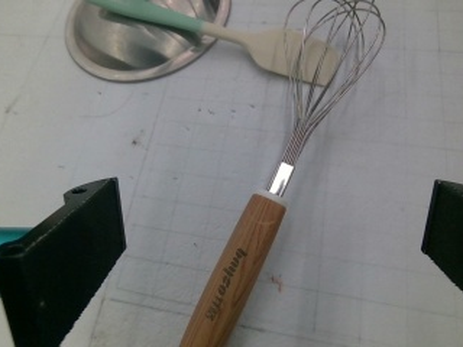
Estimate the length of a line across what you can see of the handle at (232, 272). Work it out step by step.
True size ≈ 2.2 cm
Opposite edges: (216, 265), (253, 282)
Size in the image = √((253 − 216)² + (282 − 265)²) = 41 px
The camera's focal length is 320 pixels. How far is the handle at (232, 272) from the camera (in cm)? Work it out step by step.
Distance = focal length × true size / size in the image = 320 × 2.2 / 41 = 17.2 cm
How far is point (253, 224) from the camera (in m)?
0.172
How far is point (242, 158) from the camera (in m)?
0.213
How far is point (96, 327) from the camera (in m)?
0.184
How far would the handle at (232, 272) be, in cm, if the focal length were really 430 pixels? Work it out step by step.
Distance = focal length × true size / size in the image = 430 × 2.2 / 41 = 23.1 cm
